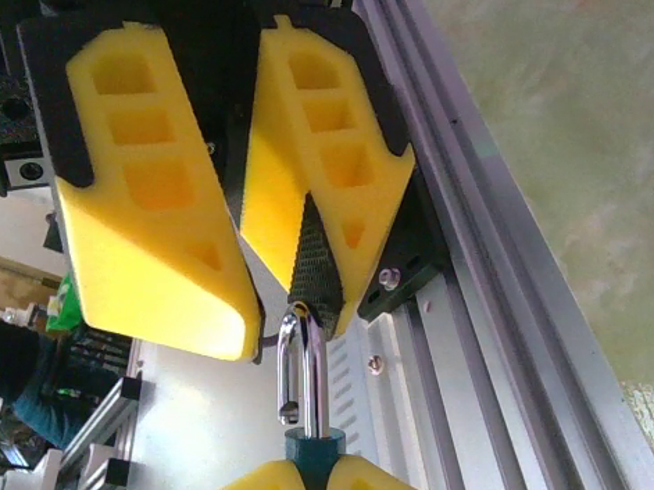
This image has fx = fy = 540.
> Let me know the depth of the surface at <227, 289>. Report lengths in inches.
~3.3in
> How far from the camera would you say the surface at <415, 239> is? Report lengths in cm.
~31.5cm
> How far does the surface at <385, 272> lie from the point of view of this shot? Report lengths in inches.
~12.5in
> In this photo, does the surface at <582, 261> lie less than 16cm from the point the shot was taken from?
Nope
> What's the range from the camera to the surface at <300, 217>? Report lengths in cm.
~11.0cm
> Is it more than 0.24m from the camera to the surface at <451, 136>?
Yep
